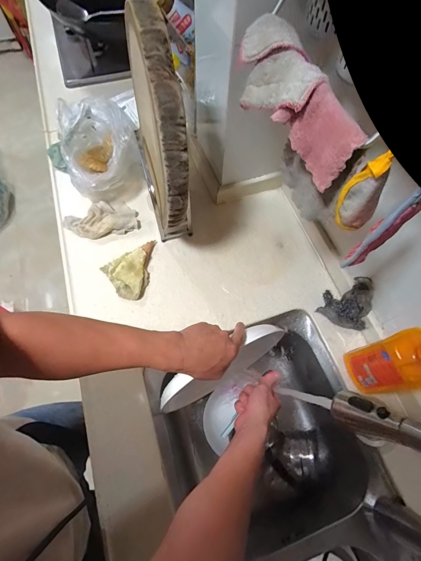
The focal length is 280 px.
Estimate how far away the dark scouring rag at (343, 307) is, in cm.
60.3
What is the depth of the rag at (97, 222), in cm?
71.5
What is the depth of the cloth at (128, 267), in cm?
65.7
